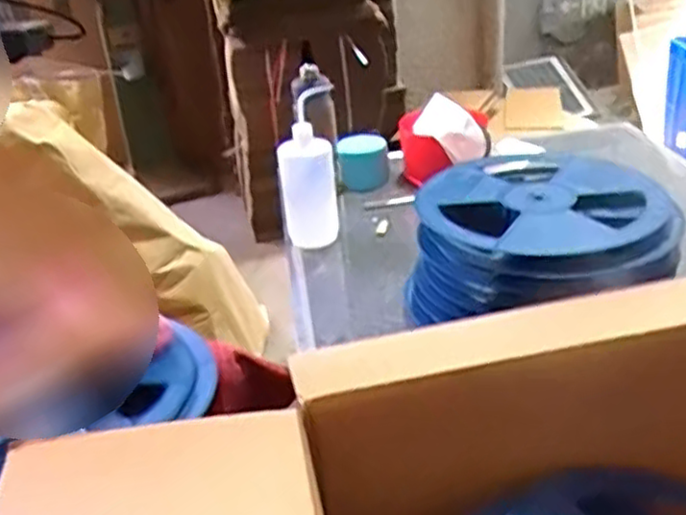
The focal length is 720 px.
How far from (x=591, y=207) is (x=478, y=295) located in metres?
0.202

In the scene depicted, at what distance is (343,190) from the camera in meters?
1.471

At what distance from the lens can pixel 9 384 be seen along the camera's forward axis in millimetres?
847

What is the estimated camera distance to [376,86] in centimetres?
235.3

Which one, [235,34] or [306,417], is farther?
[235,34]

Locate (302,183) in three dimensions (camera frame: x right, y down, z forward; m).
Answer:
(-0.071, -0.127, 1.251)

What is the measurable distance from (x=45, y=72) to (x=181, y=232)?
2.810 feet

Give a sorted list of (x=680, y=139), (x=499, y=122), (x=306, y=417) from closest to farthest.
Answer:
(x=306, y=417), (x=680, y=139), (x=499, y=122)

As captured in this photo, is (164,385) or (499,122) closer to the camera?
(164,385)

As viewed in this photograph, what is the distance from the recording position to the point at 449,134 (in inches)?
55.41

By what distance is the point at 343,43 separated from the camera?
7.259 ft

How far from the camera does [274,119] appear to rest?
2.440 m

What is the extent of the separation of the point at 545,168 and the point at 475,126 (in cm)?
36.8

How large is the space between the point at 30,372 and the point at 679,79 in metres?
2.295

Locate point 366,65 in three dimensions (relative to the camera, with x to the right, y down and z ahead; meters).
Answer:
(0.073, -0.592, 2.234)

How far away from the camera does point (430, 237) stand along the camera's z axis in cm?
101.7

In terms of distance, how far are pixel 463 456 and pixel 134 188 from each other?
40.25 inches

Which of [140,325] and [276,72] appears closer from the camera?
[140,325]

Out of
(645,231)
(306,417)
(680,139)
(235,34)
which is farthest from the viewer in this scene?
(680,139)

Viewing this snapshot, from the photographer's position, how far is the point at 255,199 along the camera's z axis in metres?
2.416

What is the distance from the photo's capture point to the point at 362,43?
2.219m

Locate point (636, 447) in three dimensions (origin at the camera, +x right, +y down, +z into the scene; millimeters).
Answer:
(270, 175, 665)

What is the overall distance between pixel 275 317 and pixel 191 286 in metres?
0.548
